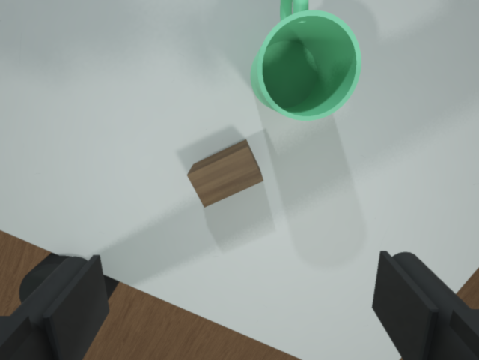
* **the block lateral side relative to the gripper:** Left.
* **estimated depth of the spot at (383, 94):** 29 cm.
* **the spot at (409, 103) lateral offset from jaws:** Right 17 cm.
